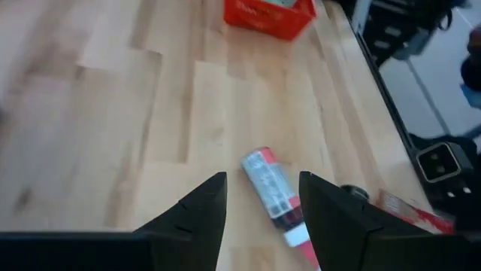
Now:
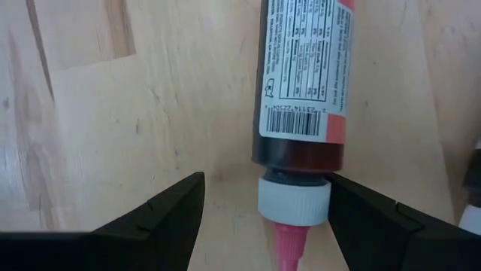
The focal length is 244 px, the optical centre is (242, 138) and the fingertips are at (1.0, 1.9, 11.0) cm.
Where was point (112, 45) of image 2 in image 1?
[178, 152]
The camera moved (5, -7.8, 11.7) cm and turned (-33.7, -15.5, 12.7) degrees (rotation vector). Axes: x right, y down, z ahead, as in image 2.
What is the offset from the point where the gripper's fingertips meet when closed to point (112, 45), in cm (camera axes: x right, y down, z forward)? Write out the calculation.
Same point in image 1: (178, 152)
Lens distortion: small
With the camera's turn undone = (178, 152) rotated by (33.7, 15.5, -12.7) degrees = (230, 6)
Disparity in x = 230 - 112 = 118 px
Pixels from centre = 230 - 242 = -12 px
Depth = (focal length * move right - pixels from centre * move ahead) / disparity = (244 * 5 - (-12) * 11.7) / 118 = (1220 - (-140.4)) / 118 = 1360.4 / 118 = 11.5 cm
Right of the camera = (x - centre x) * depth / focal length = (112 - 242) * 11.5 / 244 = -6.1 cm
Down from the camera = (y - centre y) * depth / focal length = (45 - 138) * 11.5 / 244 = -4.4 cm
Offset = (right, down, depth) - fingertips = (-6.1, -4.4, 11.5) - (1.0, 1.9, 11.0) = (-7.1, -6.3, 0.5) cm
Is that point where the fingertips would close? no
